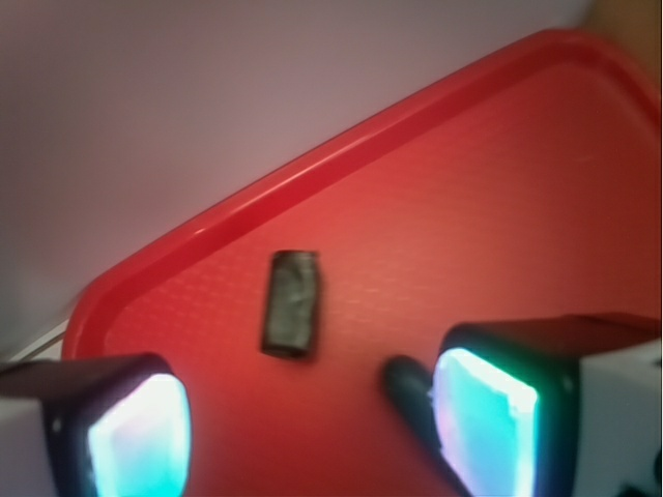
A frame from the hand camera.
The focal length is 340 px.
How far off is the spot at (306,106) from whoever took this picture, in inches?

6.9 in.

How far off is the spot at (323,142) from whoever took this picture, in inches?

8.0 in.

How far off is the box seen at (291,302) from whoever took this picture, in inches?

6.0 in.

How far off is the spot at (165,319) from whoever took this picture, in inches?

7.8 in.

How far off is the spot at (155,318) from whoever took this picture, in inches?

7.9 in.

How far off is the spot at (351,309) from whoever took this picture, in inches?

7.4 in.

